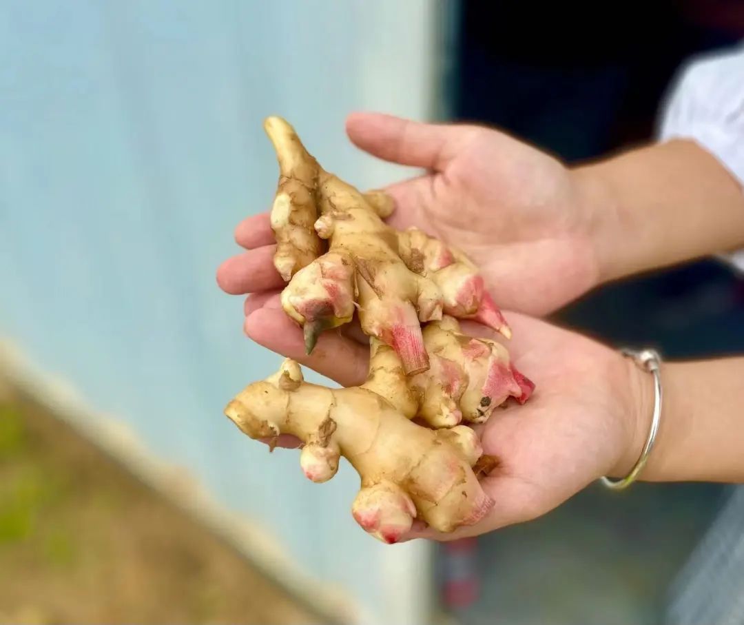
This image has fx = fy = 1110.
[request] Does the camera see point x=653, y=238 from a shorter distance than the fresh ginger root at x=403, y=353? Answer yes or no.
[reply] No
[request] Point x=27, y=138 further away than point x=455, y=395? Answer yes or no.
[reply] Yes
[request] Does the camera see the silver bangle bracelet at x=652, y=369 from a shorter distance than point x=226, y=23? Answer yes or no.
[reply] Yes
